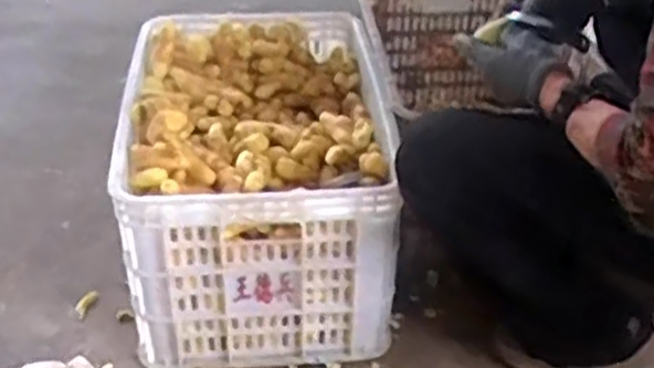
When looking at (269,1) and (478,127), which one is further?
(269,1)

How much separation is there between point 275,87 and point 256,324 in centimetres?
36.7

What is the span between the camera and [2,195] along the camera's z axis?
4.594 feet

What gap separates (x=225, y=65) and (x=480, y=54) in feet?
1.390

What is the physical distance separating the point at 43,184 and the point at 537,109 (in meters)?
0.861

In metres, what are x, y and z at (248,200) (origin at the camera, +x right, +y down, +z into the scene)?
(-0.091, 0.019, 0.967)

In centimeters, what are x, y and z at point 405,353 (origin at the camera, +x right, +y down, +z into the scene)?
(10.5, 22.5, 112.1)

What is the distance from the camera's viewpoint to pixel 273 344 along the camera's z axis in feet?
3.658

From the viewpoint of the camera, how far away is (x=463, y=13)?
1309mm

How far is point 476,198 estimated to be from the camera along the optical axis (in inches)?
34.56

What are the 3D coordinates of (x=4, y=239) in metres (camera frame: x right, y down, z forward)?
(-0.498, 0.085, 1.315)

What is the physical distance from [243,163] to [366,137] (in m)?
0.168

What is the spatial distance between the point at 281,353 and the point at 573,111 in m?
0.504

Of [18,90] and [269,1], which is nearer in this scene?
[18,90]

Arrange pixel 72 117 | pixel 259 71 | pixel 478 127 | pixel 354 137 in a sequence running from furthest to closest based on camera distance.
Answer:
pixel 72 117 > pixel 259 71 > pixel 354 137 > pixel 478 127

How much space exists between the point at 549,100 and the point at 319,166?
1.059 feet

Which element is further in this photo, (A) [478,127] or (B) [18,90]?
(B) [18,90]

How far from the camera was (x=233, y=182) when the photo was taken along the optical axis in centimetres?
103.4

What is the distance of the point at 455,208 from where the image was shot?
0.892 metres

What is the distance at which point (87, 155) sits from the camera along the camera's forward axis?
1487 millimetres

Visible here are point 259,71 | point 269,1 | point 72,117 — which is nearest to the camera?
point 259,71

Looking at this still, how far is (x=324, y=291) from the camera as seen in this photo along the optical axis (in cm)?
106.8

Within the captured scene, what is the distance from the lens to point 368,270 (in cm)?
105.0
